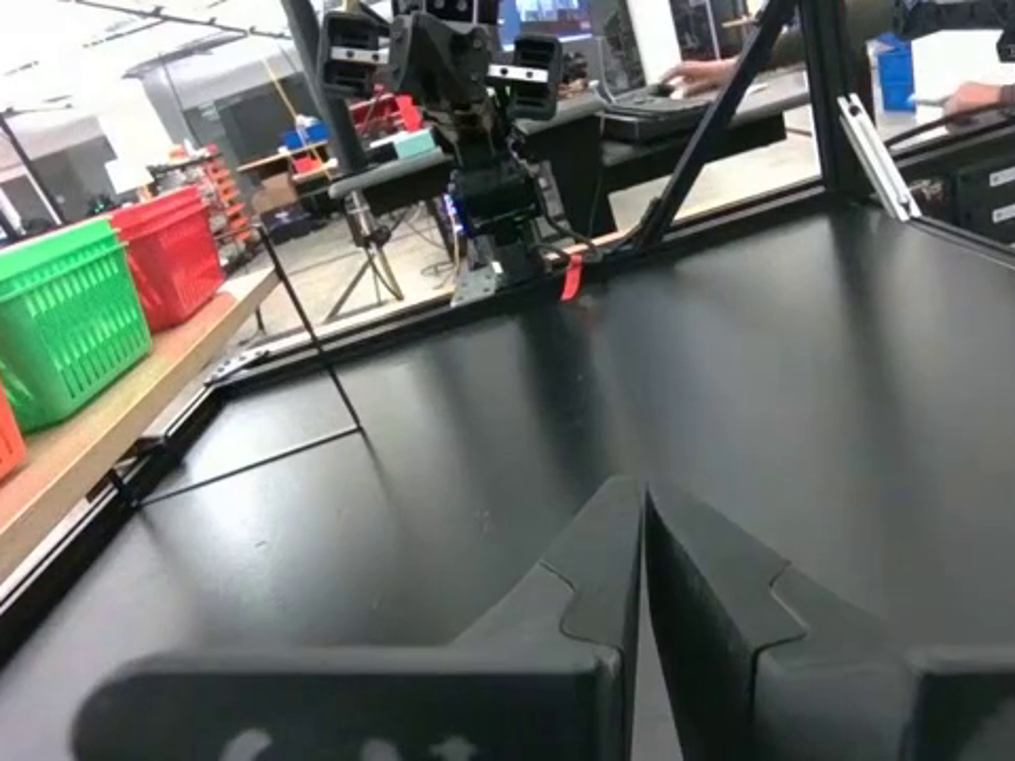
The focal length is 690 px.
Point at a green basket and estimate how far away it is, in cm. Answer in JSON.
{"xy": [53, 292], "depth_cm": 32.8}
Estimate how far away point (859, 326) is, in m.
0.545
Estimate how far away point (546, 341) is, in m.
0.703
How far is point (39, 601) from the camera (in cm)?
50.8
